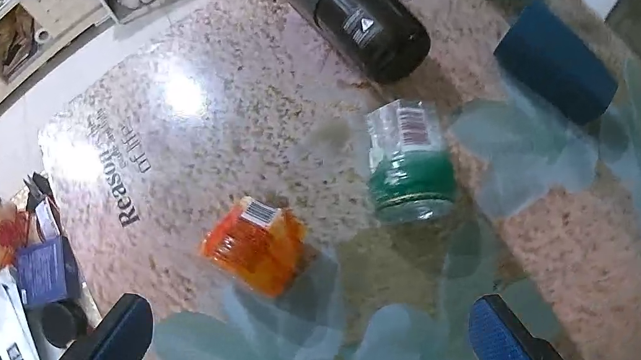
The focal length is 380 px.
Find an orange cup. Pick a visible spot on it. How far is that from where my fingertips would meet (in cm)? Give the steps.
Where the fingertips would meet: at (316, 288), depth ~ 13.1 cm
Orange cup: at (255, 243), depth ~ 24.3 cm
Forward = object depth - fingertip depth = 24.3 - 13.1 = 11.2 cm
Right of the fingertips ~ -3.9 cm
Down from the fingertips ~ 0.0 cm
Distance = sqrt(forward**2 + right**2 + down**2) = sqrt(11.2**2 + (-3.9)**2 + 0.0**2) = 11.9 cm
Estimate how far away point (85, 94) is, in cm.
37.2
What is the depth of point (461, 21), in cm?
35.7
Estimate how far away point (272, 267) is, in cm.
24.5
